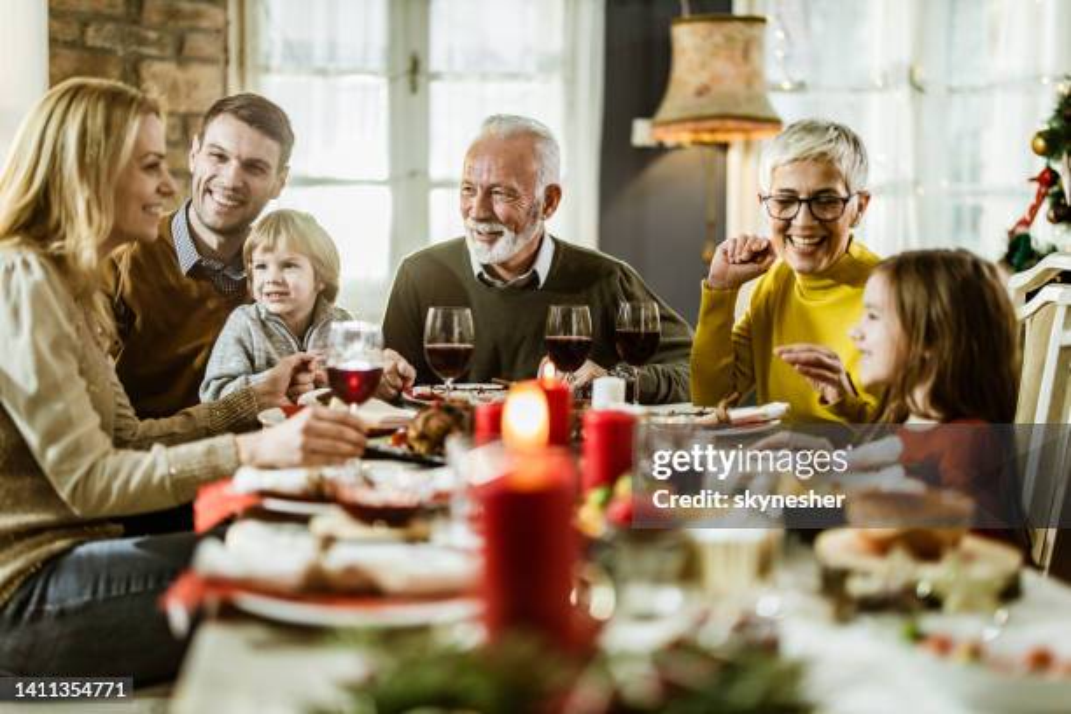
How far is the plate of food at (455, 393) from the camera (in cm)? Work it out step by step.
Edge pixels: (403, 394), (505, 393)
Physical size ≈ 18.9 cm
Size in pixels = sqrt((505 - 403)^2 + (394 - 393)^2) = 102 px
Focal length ≈ 1260 px
Distance from the camera = focal length * physical size / size in pixels = 1260 * 18.9 / 102 = 233.5 cm
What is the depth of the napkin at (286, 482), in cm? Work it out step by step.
Edge pixels: (231, 479), (355, 478)
Physical size ≈ 14.0 cm
Size in pixels = sqrt((355 - 231)^2 + (479 - 478)^2) = 124 px
Distance from the camera = focal length * physical size / size in pixels = 1260 * 14.0 / 124 = 142.3 cm
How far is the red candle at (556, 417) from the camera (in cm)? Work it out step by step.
Edge pixels: (554, 378), (565, 447)
Physical size ≈ 9.2 cm
Size in pixels = sqrt((565 - 554)^2 + (447 - 378)^2) = 70 px
Distance from the camera = focal length * physical size / size in pixels = 1260 * 9.2 / 70 = 165.6 cm
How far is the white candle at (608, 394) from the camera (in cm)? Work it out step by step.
Edge pixels: (590, 392), (625, 392)
Physical size ≈ 4.9 cm
Size in pixels = 625 - 590 = 35 px
Distance from the camera = focal length * physical size / size in pixels = 1260 * 4.9 / 35 = 176.4 cm
